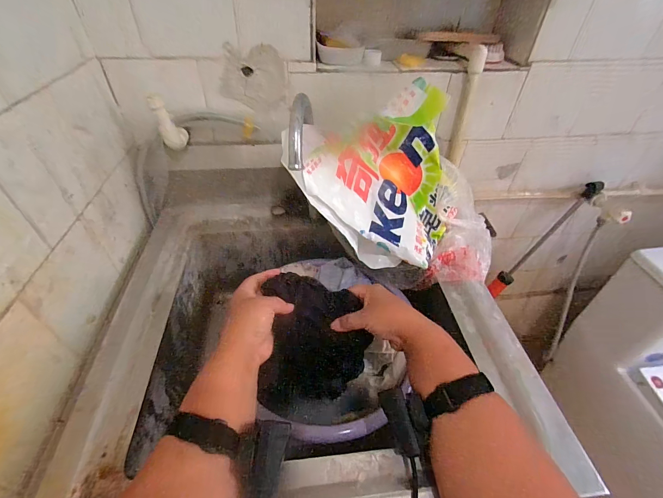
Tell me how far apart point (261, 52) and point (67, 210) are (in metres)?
0.39

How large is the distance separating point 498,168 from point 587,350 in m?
0.60

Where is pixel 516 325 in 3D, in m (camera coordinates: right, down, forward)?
(0.670, 0.274, 1.153)

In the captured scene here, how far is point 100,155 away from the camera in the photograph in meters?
0.53

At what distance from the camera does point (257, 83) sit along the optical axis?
1.889 ft

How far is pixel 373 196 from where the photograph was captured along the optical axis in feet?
1.85

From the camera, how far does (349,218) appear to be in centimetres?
53.9

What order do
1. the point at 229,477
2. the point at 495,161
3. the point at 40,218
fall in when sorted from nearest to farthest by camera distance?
the point at 229,477 → the point at 40,218 → the point at 495,161

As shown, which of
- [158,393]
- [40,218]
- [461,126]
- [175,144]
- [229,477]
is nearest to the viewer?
[229,477]

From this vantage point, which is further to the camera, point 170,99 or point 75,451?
point 170,99

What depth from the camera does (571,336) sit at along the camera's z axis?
0.96 m

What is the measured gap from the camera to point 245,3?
0.51 meters

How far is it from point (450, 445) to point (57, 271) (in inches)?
20.00

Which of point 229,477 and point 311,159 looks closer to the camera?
point 229,477

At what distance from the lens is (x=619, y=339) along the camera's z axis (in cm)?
79.8

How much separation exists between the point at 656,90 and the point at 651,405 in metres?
0.69

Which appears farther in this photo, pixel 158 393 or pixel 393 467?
pixel 158 393

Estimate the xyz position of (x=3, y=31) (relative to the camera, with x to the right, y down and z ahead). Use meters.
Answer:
(-0.380, -0.251, 0.370)

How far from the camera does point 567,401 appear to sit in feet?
3.25

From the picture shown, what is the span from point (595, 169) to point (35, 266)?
3.454 feet

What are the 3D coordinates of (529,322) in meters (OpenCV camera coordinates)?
(0.691, 0.256, 1.114)

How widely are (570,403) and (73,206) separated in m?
1.33

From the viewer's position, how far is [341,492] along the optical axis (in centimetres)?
34.3
